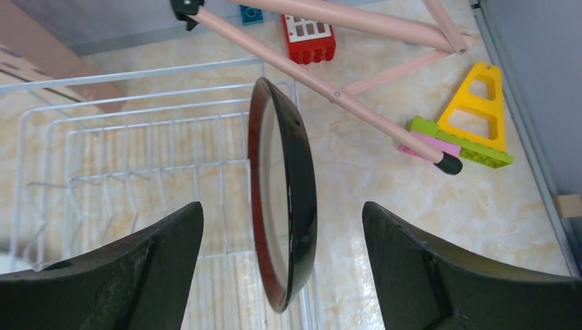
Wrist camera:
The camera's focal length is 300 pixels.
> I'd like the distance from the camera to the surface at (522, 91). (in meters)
Estimated at 0.424 meters.
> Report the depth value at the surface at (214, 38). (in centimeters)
Somewhere near 42.7 centimeters.
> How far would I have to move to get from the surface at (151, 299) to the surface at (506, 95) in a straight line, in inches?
That's roughly 19.7 inches.
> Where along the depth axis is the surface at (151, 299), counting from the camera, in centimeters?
Looks like 9.1 centimeters.
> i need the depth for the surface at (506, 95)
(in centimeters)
About 41.8 centimeters.
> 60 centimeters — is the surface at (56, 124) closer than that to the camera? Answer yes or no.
Yes
